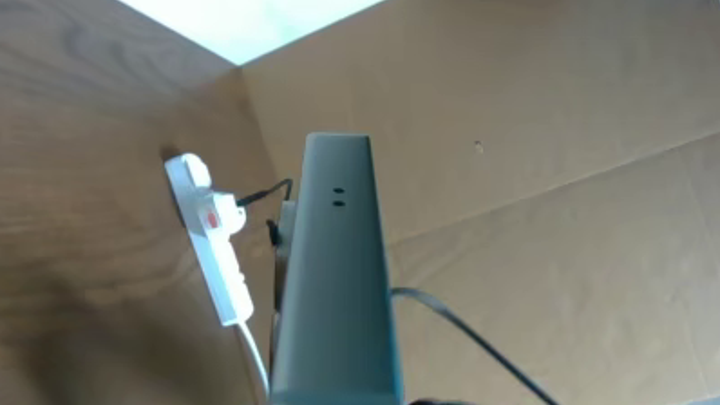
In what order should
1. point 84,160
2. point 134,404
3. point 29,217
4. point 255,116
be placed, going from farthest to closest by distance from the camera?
point 255,116, point 84,160, point 134,404, point 29,217

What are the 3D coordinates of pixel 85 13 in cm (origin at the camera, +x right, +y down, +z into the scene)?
(-29.6, -20.3, 62.4)

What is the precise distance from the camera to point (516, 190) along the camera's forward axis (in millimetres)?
1014

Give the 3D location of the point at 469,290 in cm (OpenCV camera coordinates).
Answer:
(18.8, 15.3, 102.8)

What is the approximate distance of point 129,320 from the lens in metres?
0.506

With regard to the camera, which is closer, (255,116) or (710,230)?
(710,230)

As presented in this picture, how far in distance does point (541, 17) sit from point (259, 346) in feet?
2.271

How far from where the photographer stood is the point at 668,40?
0.957 metres

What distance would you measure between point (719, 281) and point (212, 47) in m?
0.898

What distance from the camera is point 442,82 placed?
1034 millimetres

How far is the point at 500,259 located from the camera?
40.14 inches

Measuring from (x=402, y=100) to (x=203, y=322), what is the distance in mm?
572

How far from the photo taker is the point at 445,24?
1.030 metres

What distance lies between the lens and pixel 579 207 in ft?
3.259

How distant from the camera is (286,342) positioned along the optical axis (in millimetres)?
83

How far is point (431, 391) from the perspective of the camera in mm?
1024

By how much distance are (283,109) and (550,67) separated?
46.7cm

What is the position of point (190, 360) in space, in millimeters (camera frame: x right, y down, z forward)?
(-174, 162, 583)

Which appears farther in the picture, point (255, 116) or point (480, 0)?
point (255, 116)

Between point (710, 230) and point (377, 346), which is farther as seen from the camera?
point (710, 230)

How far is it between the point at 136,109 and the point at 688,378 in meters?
0.923

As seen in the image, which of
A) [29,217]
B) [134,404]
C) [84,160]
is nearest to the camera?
[29,217]

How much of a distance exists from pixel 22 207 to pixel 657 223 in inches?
35.82
